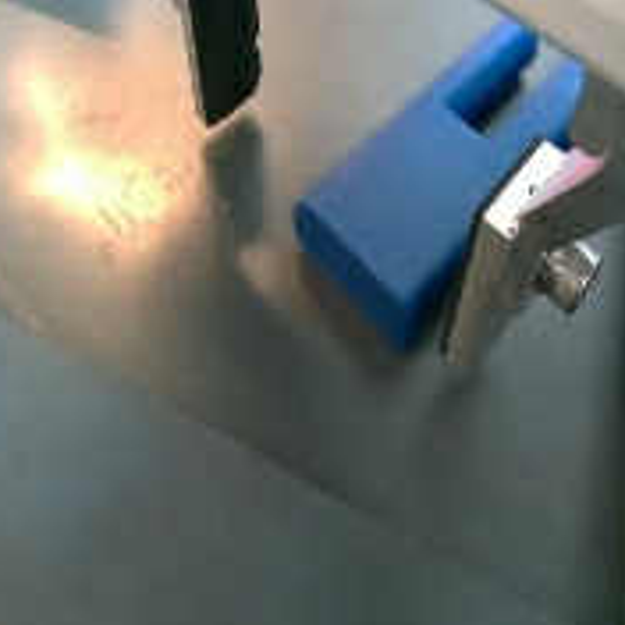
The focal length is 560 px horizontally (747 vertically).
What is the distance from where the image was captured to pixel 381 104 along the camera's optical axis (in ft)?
0.598

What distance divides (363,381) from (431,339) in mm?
20

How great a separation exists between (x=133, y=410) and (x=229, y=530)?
0.108 feet

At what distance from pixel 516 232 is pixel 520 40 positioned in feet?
0.302

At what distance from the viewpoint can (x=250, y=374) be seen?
0.135 m

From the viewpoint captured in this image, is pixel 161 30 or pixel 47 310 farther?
pixel 161 30

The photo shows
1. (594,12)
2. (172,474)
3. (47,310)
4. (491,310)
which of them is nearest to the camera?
(594,12)

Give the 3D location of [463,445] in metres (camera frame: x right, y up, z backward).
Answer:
(0.035, -0.023, -0.130)

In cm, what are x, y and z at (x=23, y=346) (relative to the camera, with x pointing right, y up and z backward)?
(-6.2, -0.5, -11.8)

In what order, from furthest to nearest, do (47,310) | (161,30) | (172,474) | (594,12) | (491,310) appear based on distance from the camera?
(161,30) > (47,310) > (491,310) > (172,474) > (594,12)

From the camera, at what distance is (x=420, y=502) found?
12.3 centimetres

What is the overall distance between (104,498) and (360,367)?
0.069m

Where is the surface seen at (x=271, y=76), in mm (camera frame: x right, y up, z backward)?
(-14, 60, -186)

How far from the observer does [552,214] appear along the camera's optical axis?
10.1 centimetres

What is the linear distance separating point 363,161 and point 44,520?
0.102 metres

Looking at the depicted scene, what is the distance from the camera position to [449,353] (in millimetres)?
127

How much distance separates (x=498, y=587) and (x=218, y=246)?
9.4 cm

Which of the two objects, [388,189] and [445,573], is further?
[388,189]

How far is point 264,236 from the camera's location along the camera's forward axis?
0.509 ft

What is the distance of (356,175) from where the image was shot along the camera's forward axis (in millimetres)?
146

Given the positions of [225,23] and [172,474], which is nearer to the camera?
[172,474]

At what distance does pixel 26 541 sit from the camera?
2.88 inches

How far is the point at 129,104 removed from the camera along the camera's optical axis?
177 mm
